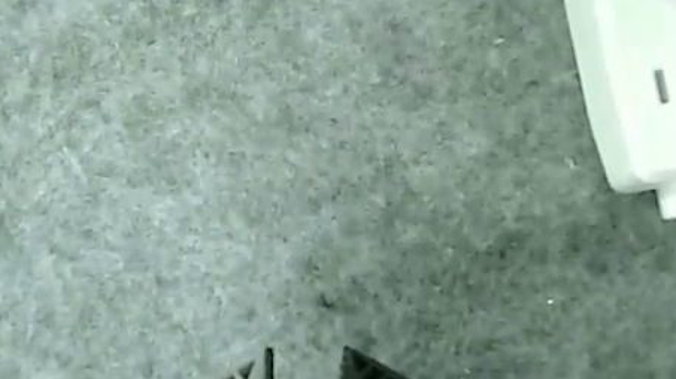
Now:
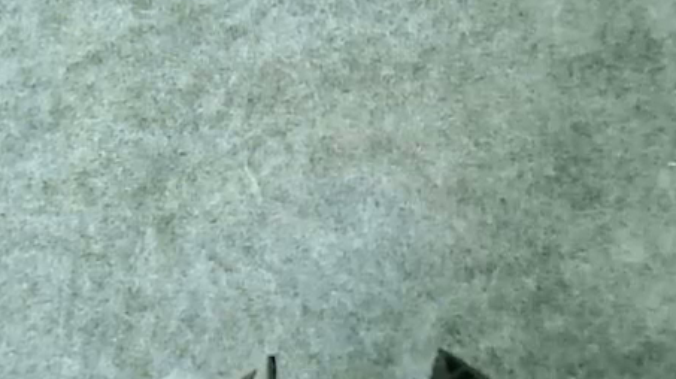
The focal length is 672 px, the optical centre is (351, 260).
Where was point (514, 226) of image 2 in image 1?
[351, 146]
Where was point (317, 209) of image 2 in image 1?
[148, 177]
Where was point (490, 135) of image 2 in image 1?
[308, 56]
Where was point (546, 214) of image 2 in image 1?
[382, 126]
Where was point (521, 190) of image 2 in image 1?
[351, 107]
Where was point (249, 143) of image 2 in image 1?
[65, 124]
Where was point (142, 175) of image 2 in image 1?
out of view
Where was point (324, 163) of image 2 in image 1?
[145, 127]
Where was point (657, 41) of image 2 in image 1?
out of view
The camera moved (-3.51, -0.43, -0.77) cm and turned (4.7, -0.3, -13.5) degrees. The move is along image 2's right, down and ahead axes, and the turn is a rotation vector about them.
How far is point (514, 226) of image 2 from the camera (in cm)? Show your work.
Match in image 1: (351, 146)
Lens distortion: small
Corrected for the turn = (351, 146) rotated by (-4.7, 0.3, 13.5) degrees = (374, 205)
Parallax in x = 374 - 514 = -140 px
Pixels from centre = 374 - 351 = 23 px
Depth = (focal length * move right - pixels from centre * move ahead) / parallax = (672 * (-3.51) - 23 * (-0.77)) / (-140) = (-2358.72 - (-17.71)) / (-140) = -2341.01 / (-140) = 16.7 cm
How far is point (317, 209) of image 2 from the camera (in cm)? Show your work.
Match in image 1: (148, 177)
Lens distortion: small
Corrected for the turn = (148, 177) rotated by (-4.7, 0.3, 13.5) degrees = (172, 188)
Parallax in x = 172 - 317 = -145 px
Pixels from centre = 172 - 351 = -179 px
Depth = (focal length * move right - pixels from centre * move ahead) / parallax = (672 * (-3.51) - (-179) * (-0.77)) / (-145) = (-2358.72 - 137.83) / (-145) = -2496.55 / (-145) = 17.2 cm
